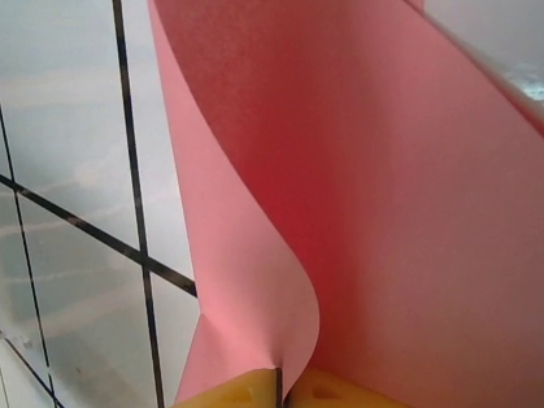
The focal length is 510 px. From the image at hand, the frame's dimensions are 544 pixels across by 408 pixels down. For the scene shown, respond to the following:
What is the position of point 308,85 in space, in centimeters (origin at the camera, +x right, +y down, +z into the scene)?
(0.5, -1.6, 7.1)

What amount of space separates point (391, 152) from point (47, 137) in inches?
5.09

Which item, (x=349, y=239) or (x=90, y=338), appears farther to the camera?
(x=90, y=338)

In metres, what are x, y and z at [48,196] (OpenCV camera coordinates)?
(-0.076, -0.002, 0.173)

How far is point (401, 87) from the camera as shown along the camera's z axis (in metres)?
0.063

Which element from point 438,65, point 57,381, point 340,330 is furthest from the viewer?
point 57,381

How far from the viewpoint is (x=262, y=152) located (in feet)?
0.260

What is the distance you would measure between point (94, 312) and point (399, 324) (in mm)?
124

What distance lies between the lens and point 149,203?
12.2cm

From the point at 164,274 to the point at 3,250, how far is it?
14.9cm

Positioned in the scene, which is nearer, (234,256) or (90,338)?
(234,256)

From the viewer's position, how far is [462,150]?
0.195ft

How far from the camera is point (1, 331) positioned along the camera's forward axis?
282mm

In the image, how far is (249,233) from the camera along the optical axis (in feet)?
0.284

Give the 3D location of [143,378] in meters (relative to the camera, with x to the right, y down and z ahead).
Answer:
(-0.038, 0.052, 0.150)

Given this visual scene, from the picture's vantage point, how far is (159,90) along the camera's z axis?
0.352 feet

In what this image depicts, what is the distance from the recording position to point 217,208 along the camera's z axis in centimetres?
9.1

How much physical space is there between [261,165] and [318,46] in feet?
0.067

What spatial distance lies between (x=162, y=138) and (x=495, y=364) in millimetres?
78

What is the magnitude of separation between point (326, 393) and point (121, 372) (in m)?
0.102

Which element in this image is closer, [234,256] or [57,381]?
[234,256]

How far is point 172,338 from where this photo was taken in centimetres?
13.0

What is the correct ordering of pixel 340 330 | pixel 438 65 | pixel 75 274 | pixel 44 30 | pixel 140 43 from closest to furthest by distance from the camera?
pixel 438 65
pixel 340 330
pixel 140 43
pixel 44 30
pixel 75 274
